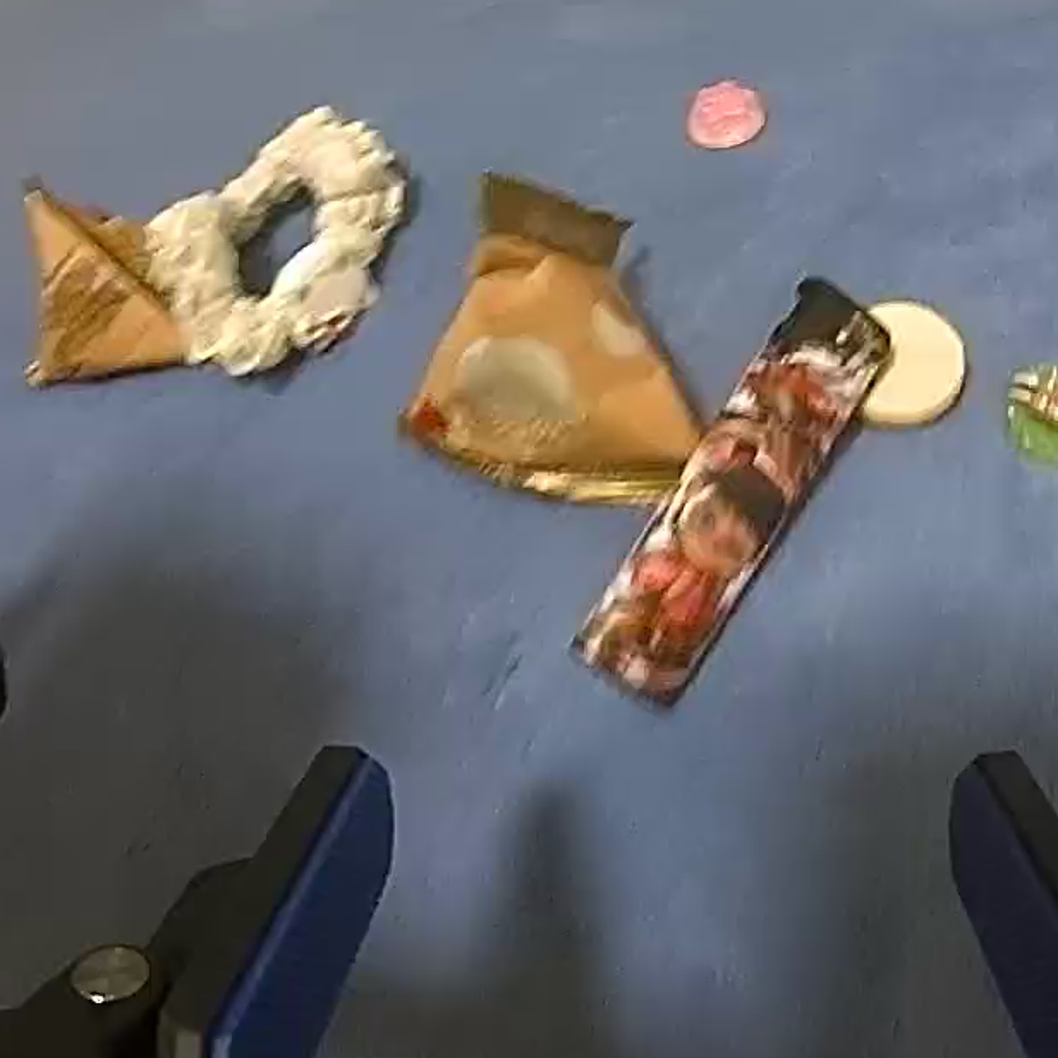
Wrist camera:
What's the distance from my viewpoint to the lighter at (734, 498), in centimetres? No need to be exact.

17 centimetres

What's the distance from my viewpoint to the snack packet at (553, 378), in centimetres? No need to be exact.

17 centimetres

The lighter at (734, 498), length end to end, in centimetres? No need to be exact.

8 centimetres

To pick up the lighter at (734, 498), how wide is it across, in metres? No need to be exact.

0.02 metres

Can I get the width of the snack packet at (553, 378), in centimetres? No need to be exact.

4 centimetres

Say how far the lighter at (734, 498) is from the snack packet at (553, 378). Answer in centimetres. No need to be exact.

3 centimetres

